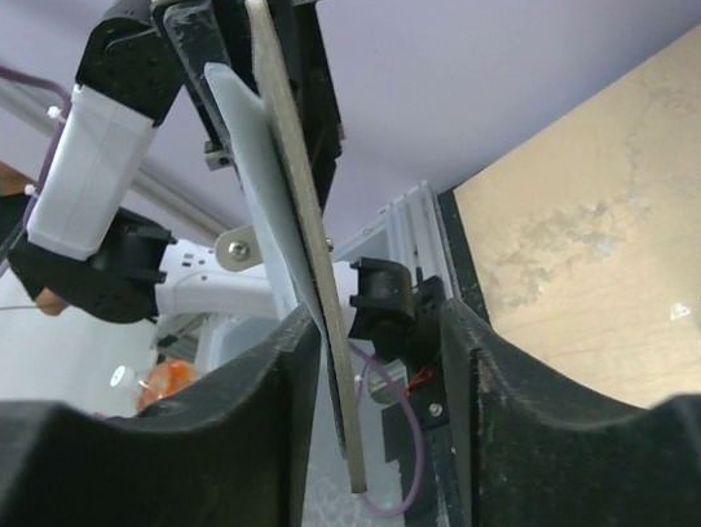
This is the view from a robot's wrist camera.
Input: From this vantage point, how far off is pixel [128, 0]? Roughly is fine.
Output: About 13 in
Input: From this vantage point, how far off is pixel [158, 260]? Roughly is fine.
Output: About 20 in
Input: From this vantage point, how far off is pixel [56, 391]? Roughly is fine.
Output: About 101 in
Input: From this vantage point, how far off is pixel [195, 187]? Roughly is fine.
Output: About 32 in
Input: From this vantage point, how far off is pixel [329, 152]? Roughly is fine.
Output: About 11 in
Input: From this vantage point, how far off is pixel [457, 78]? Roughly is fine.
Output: About 27 in
